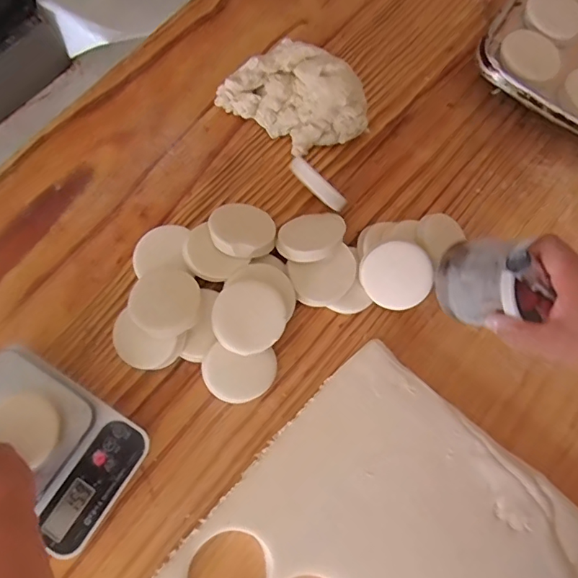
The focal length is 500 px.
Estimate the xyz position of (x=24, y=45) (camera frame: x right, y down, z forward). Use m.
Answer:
(-0.646, -0.593, 1.209)

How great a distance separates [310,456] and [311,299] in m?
0.160

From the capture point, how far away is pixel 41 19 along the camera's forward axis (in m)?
1.189

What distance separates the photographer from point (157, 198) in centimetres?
56.7

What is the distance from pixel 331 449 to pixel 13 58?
1.244 m

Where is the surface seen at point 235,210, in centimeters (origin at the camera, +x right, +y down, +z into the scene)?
(-5.9, -8.7, 54.6)

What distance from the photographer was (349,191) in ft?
1.915

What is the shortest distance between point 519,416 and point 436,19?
492 millimetres

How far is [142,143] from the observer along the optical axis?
58.1cm

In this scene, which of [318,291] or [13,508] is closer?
[13,508]

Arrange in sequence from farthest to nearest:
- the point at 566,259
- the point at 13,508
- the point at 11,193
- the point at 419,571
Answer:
the point at 11,193
the point at 419,571
the point at 566,259
the point at 13,508

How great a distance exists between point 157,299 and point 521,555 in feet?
1.428

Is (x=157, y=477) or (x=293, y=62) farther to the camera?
(x=293, y=62)

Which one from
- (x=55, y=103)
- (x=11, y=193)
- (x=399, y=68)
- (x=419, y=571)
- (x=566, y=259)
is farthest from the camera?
(x=55, y=103)

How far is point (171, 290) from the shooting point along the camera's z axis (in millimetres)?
513

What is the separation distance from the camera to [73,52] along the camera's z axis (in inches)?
50.24

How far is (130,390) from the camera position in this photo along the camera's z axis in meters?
0.511

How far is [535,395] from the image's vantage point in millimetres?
526

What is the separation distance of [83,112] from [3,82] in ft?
2.843

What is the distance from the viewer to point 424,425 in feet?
1.667

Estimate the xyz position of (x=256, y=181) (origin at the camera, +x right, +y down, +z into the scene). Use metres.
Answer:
(-0.038, -0.123, 0.569)

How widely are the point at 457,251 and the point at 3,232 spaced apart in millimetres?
478

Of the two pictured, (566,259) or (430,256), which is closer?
(566,259)
